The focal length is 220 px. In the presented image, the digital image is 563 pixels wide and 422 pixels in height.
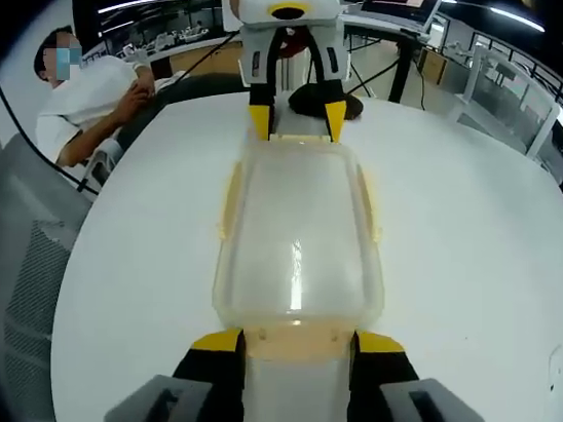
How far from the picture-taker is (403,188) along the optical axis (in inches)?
7.49

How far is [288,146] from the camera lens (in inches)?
8.14

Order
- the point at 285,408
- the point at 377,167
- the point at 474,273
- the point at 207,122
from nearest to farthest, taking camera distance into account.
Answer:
the point at 285,408, the point at 474,273, the point at 377,167, the point at 207,122

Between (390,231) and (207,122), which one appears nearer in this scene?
(390,231)

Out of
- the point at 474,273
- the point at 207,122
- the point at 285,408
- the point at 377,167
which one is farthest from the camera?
the point at 207,122

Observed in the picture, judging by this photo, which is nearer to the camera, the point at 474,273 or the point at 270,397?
the point at 270,397

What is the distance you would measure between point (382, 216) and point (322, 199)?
0.179ft

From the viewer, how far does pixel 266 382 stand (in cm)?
9.9

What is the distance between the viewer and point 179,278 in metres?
0.14

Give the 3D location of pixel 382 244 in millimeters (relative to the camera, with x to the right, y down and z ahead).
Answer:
(78, 26, 154)

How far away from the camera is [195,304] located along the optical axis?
13.0 centimetres

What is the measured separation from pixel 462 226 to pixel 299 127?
217mm

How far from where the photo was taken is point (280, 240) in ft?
0.48

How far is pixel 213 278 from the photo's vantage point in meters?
0.14

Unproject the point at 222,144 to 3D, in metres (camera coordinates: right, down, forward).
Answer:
(-0.069, -0.079, 0.239)

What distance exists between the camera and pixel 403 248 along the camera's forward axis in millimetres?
150

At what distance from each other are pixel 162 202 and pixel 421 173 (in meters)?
0.28

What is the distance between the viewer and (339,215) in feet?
0.55

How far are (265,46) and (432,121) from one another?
0.31 meters

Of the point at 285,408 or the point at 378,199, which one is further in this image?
the point at 378,199

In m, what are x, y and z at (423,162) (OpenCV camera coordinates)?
(0.170, -0.062, 0.217)

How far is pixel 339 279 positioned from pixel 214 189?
5.29 inches

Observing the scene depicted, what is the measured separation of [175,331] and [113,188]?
0.20 m
